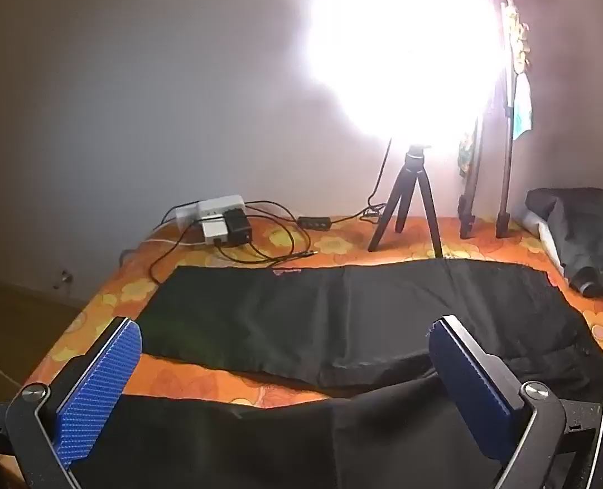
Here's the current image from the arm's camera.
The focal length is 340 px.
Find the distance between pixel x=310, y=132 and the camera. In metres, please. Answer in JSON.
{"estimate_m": 0.618}
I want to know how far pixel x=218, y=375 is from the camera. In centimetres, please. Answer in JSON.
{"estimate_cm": 36.0}
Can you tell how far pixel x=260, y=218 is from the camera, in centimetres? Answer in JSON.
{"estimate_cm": 71.0}
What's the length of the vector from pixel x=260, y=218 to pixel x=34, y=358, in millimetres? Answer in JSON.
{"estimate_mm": 837}
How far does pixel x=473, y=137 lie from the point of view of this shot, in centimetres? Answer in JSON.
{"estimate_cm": 51.1}
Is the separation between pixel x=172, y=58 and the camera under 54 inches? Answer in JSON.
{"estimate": true}
